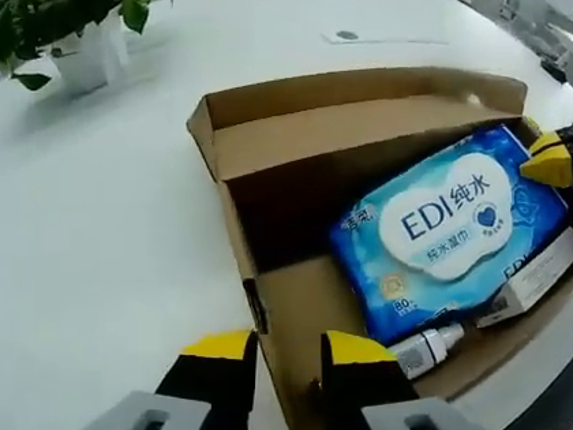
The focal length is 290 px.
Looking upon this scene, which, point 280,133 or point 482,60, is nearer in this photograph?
point 280,133

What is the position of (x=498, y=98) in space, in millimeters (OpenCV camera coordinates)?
(233, -123, 232)

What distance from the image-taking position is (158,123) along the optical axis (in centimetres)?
33.1

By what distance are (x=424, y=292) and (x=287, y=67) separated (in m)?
0.36

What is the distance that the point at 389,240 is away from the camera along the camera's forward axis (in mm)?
186

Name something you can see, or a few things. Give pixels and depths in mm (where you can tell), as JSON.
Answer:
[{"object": "potted plant", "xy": [72, 0]}, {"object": "white carton", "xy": [535, 273]}, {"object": "open cardboard shoe box", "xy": [250, 138], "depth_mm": 234}, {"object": "small bottle", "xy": [430, 348], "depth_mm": 162}, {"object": "white round table", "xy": [45, 225], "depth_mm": 256}]

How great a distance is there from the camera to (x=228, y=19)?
1.679 ft

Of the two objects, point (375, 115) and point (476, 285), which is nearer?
point (476, 285)

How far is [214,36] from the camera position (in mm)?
465

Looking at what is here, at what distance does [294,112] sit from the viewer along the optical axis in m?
0.30

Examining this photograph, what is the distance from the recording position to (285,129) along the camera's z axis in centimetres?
24.3

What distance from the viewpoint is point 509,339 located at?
125mm

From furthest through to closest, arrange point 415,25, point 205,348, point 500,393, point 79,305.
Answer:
point 415,25, point 79,305, point 500,393, point 205,348

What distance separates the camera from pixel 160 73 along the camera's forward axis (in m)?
0.40

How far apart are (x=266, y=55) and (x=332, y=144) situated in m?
0.31

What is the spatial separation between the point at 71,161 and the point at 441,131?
0.43 m

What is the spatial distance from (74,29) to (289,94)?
13.68 inches

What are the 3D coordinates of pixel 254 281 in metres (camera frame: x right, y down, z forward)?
(-0.016, 0.033, 0.136)
